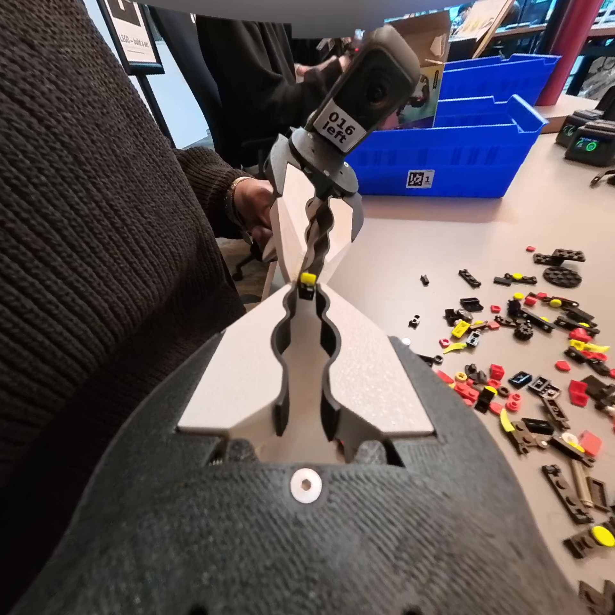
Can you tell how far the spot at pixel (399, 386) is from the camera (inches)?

3.0 inches

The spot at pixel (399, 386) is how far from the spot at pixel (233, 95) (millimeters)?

1060 millimeters

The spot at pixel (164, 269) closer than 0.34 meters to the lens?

yes

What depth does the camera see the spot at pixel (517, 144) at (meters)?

0.357 meters

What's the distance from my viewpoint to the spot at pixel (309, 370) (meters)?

0.235 meters

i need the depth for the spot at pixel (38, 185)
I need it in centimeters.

10.6 centimeters

